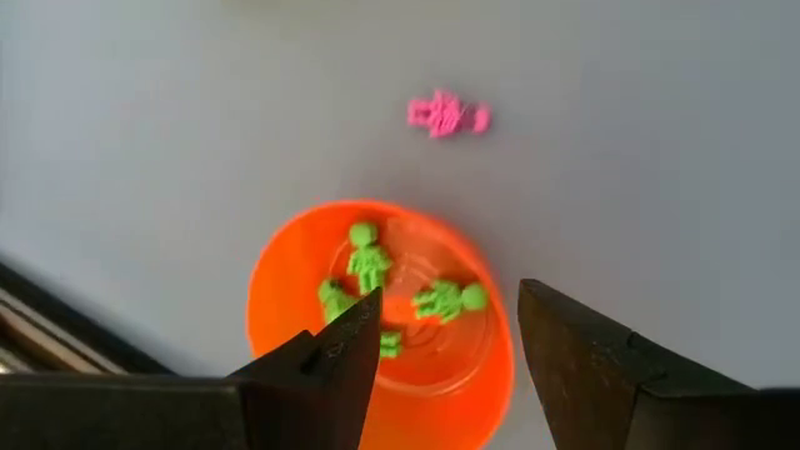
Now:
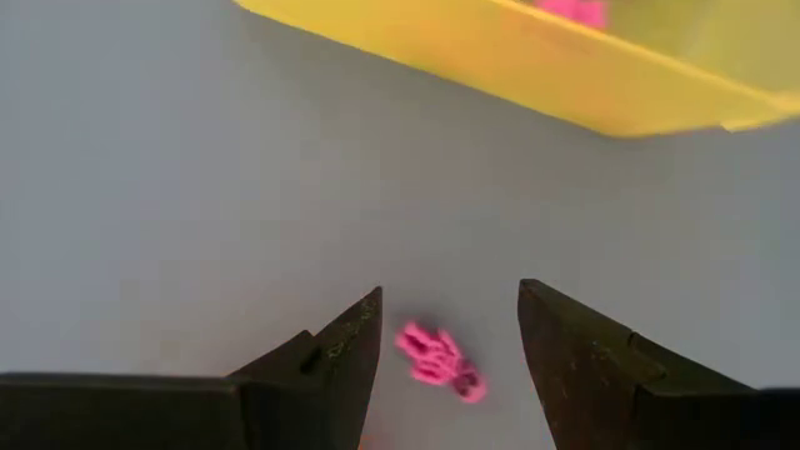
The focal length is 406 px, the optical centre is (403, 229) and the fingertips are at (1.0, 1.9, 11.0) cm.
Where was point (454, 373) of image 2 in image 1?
[454, 113]
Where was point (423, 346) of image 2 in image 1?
[426, 112]
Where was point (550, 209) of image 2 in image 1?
out of view
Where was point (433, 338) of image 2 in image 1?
[432, 100]
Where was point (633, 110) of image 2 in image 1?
out of view
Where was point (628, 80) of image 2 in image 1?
out of view
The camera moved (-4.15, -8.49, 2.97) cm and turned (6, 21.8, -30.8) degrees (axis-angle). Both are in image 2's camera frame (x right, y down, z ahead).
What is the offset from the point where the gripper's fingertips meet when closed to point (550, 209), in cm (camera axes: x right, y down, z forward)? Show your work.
Same point in image 1: out of view, so can't triangulate
Depth ≈ 15.0 cm
Right of the camera = (x - centre x) × depth / focal length = (550 - 403) × 15.0 / 406 = 5.4 cm
Down from the camera = (y - centre y) × depth / focal length = (209 - 229) × 15.0 / 406 = -0.7 cm
Offset = (right, down, depth) - fingertips = (5.4, -0.7, 15.0) - (1.0, 1.9, 11.0) = (4.4, -2.6, 4.0) cm
Is that point where the fingertips would close? no
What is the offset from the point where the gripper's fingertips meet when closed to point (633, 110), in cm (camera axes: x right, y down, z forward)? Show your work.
Same point in image 1: out of view, so can't triangulate
Depth ≈ 11.4 cm
Right of the camera = (x - centre x) × depth / focal length = (633 - 403) × 11.4 / 406 = 6.5 cm
Down from the camera = (y - centre y) × depth / focal length = (110 - 229) × 11.4 / 406 = -3.3 cm
Offset = (right, down, depth) - fingertips = (6.5, -3.3, 11.4) - (1.0, 1.9, 11.0) = (5.5, -5.2, 0.4) cm
Is that point where the fingertips would close? no
